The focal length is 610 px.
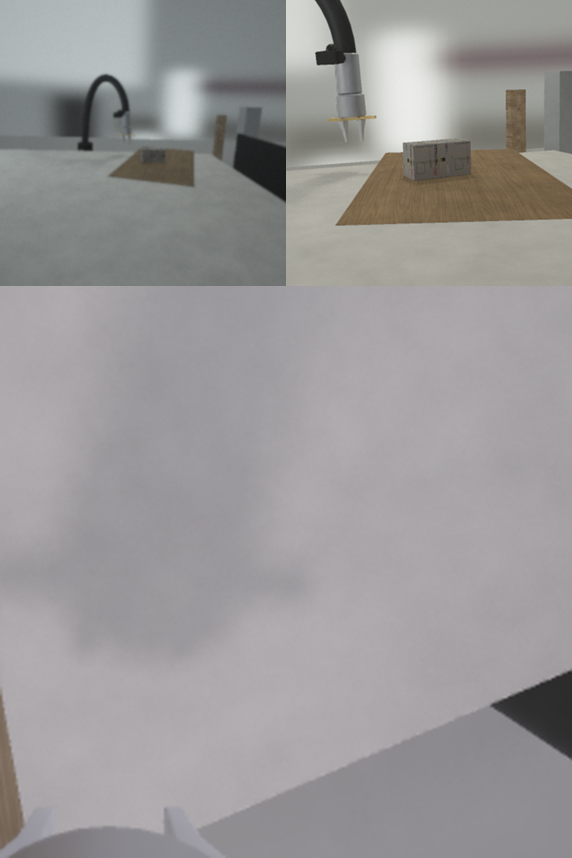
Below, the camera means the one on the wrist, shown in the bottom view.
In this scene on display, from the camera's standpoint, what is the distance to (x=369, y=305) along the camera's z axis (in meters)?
0.20

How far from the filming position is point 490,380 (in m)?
0.21

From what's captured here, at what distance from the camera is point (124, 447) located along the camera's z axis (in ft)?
0.62

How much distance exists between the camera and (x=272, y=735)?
215 mm

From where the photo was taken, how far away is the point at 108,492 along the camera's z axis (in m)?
0.19

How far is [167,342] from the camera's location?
0.19 m

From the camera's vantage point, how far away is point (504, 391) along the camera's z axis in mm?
215
